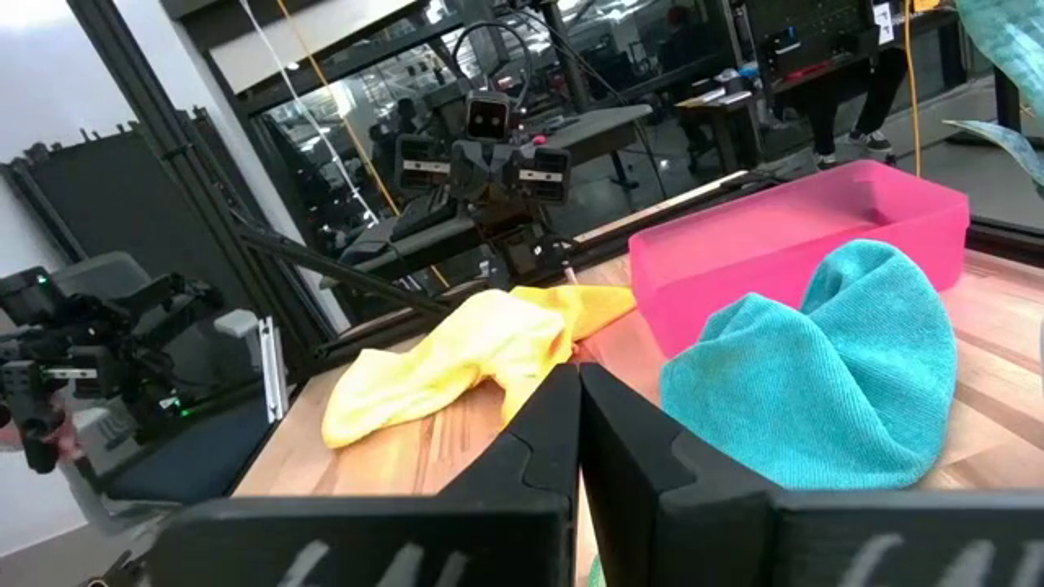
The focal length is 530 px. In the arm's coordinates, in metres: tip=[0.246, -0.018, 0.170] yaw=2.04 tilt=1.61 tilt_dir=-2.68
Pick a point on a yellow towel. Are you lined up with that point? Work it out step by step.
Yellow towel: at (509, 335)
Where the gripper would land, going straight down: below the image
Offset right in the image ≈ -0.088 m
Offset up in the image ≈ 0.409 m
Image right, in the arm's axes = (cos(yaw), sin(yaw)) = (cos(2.04), sin(2.04)) = (-0.452, 0.892)
Image up, in the arm's axes = (-sin(yaw), cos(yaw)) = (-0.892, -0.452)
Move = offset right * image right + offset up * image up = -0.088 * (-0.452, 0.892) + 0.409 * (-0.892, -0.452) = (-0.325, -0.263) m
Goal = tip + move = (0.246, -0.018) + (-0.325, -0.263) = (-0.079, -0.281) m
Length of the move = sqrt((-0.325)^2 + (-0.263)^2) = 0.418 m
Lined up (within 0.02 m)? 0.418 >= 0.02, so no
